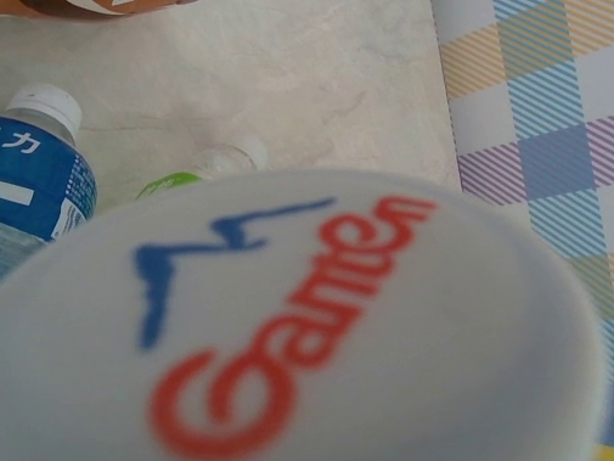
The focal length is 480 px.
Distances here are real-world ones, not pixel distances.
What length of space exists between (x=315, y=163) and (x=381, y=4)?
0.275 metres

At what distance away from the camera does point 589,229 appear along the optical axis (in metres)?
0.633

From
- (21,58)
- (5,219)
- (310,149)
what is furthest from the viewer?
(310,149)

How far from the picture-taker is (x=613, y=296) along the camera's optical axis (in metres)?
0.617

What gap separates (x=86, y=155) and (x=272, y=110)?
6.62 inches

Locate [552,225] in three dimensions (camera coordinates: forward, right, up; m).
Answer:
(0.660, 0.343, 0.007)

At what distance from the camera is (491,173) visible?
27.92 inches

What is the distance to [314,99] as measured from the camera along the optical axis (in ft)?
1.438

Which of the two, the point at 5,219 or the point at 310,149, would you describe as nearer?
the point at 5,219

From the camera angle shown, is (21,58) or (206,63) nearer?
(21,58)

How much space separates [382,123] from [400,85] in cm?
8.3

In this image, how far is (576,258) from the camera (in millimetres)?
642

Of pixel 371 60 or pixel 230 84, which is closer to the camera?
pixel 230 84

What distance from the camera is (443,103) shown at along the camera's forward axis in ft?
2.247

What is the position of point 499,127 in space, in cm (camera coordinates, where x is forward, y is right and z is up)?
(70.1, 28.2, 15.1)

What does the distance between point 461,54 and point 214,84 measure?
51.6 cm

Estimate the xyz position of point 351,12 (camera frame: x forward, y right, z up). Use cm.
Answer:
(51.8, 4.8, 23.2)

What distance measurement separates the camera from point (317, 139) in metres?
0.431

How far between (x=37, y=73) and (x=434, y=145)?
19.60 inches

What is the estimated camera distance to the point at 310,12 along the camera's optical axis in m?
0.455

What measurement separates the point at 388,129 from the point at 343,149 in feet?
0.335

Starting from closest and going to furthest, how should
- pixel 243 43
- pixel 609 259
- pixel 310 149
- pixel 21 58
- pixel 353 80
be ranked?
pixel 21 58, pixel 243 43, pixel 310 149, pixel 353 80, pixel 609 259

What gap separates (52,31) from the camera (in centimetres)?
25.8
